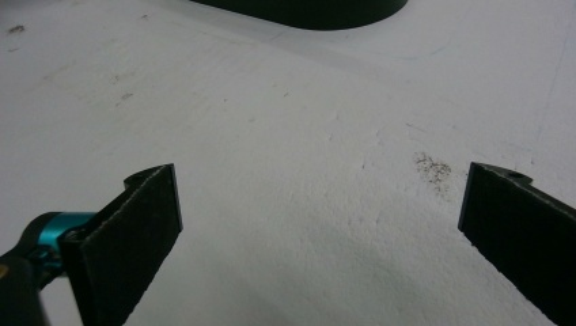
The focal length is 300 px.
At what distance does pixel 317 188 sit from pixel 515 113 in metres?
0.129

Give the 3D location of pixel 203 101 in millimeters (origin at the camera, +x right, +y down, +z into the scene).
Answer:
(-62, -45, 215)

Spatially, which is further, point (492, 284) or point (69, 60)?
point (69, 60)

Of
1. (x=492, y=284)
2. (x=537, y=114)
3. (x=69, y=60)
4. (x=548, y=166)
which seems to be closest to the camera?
(x=492, y=284)

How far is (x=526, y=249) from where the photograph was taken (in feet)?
0.237

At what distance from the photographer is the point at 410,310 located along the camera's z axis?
0.385 feet

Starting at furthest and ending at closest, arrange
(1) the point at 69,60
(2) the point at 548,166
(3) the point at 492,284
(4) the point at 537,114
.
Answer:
(1) the point at 69,60 > (4) the point at 537,114 > (2) the point at 548,166 > (3) the point at 492,284

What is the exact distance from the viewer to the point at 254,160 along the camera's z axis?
6.87 inches

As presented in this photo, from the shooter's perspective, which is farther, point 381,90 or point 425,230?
point 381,90

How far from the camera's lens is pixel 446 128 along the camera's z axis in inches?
6.86

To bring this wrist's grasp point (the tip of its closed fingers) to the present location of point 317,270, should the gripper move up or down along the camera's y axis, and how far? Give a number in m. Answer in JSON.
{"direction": "down", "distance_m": 0.042}

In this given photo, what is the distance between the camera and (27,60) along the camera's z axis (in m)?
0.289

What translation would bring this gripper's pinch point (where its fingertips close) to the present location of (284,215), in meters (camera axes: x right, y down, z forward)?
(-0.010, 0.020, 0.038)

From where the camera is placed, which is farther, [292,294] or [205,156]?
[205,156]

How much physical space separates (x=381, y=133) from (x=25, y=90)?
29.7 cm

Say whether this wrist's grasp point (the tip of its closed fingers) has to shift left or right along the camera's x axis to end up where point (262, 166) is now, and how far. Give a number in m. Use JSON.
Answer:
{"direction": "left", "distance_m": 0.023}

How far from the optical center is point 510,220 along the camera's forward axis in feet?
0.251

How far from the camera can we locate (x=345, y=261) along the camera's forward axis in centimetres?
13.2

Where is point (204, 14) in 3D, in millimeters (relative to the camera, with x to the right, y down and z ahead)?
(-87, -155, 308)

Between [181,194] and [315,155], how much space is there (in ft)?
0.260

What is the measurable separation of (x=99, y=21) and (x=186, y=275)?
1.085 feet

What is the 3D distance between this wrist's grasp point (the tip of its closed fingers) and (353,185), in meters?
0.051

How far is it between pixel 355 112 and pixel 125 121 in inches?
6.34

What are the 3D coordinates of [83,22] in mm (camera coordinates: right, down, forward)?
(-231, -159, 332)

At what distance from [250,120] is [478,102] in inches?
5.74

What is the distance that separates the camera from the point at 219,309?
0.126m

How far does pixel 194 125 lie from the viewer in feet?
0.655
